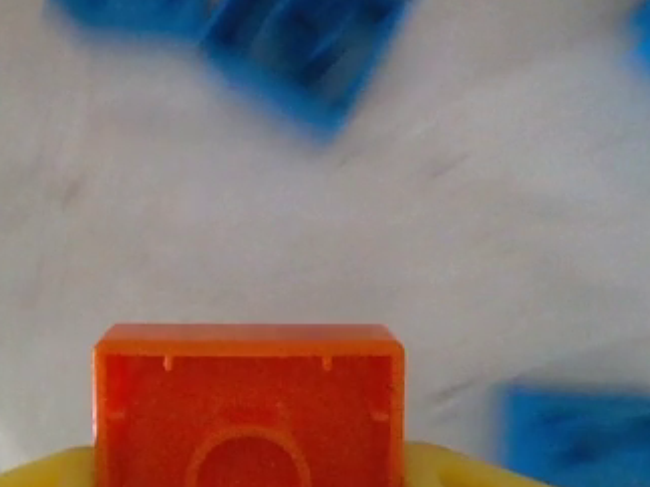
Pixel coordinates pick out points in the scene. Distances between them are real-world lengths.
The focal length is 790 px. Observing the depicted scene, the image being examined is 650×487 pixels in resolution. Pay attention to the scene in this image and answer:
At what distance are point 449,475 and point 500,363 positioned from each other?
86 millimetres

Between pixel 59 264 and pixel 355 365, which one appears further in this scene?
pixel 59 264

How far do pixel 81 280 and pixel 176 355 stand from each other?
97 millimetres

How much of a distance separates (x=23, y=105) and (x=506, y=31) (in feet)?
0.35

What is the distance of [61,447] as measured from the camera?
0.544 ft

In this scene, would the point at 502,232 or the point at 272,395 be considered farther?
the point at 502,232

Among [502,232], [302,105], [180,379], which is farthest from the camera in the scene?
[502,232]

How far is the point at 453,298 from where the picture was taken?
0.17m

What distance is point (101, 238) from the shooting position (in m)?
0.17

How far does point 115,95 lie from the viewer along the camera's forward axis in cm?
17.0

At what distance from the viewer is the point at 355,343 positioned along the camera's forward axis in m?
0.08

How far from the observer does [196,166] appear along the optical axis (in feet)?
0.56

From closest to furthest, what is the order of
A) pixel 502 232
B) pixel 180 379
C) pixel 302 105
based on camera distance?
pixel 180 379 < pixel 302 105 < pixel 502 232

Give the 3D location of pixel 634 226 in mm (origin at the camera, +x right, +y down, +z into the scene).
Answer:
(63, -4, 169)

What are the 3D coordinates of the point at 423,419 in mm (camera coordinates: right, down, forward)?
(20, 36, 167)

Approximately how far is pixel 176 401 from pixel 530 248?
0.11 m

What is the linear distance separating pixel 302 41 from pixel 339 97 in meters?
0.01

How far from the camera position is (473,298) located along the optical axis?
0.17 m

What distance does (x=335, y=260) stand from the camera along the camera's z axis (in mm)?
168

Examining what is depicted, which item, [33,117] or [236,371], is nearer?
[236,371]

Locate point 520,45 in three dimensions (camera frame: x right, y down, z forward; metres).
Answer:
(0.041, -0.042, 0.171)

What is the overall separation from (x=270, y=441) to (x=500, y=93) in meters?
0.11

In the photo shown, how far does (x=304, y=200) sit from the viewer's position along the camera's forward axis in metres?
0.17
